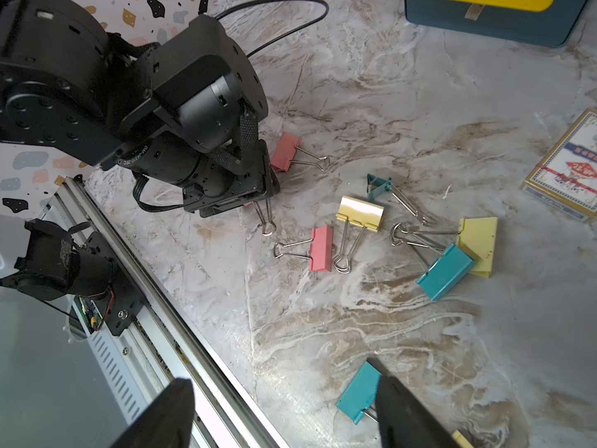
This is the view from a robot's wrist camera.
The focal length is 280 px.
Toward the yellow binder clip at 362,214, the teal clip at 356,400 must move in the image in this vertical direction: up.
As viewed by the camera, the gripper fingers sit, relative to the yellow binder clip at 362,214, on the left.
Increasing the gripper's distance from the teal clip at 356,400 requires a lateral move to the left.
